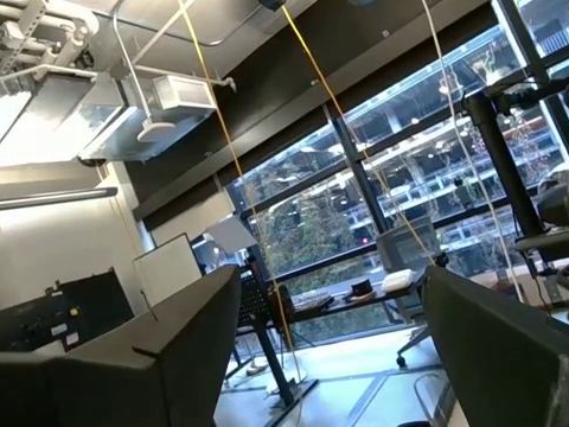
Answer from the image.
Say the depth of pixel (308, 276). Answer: That's 3.57 m.
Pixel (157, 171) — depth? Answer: I'd estimate 4.15 m.
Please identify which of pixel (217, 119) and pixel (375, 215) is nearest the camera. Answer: Pixel (375, 215), by the look of it.
